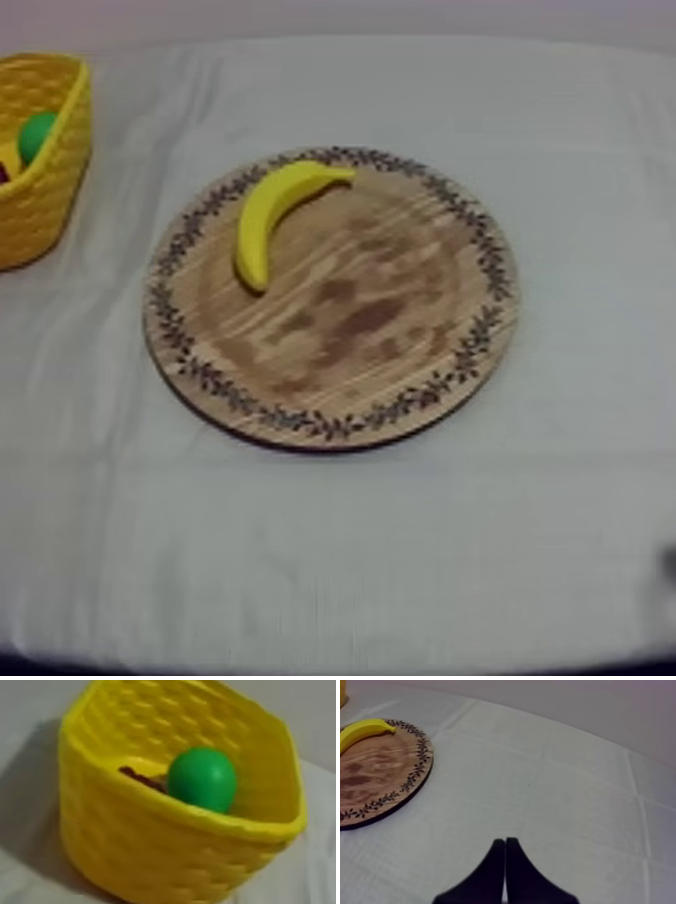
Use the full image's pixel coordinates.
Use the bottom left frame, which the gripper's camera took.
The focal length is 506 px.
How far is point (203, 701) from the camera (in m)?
0.51
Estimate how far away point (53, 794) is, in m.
0.46
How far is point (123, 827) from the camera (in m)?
0.33
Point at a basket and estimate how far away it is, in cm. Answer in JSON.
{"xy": [175, 815], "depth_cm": 31.1}
